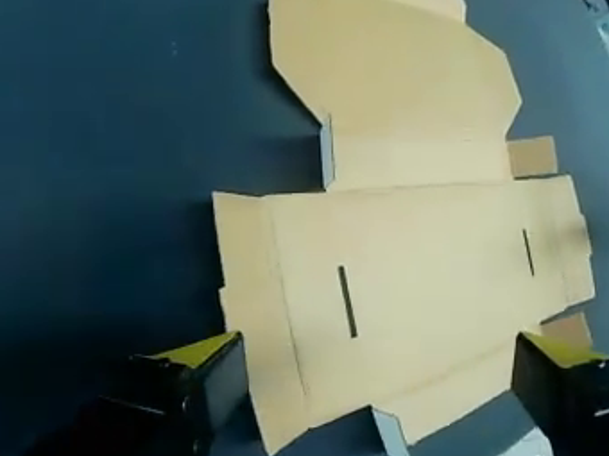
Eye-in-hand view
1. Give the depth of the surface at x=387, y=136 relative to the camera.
26.1 cm
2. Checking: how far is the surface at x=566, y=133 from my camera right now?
37.6 cm
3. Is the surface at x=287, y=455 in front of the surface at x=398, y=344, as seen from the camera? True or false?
true
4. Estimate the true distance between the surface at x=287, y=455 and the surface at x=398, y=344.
10.4 cm
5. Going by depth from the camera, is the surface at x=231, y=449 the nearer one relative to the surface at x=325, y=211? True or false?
true
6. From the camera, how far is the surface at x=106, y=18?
19.6 cm
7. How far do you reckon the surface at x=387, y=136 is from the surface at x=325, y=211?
7.8 cm
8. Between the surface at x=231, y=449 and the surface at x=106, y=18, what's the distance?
27.3 cm
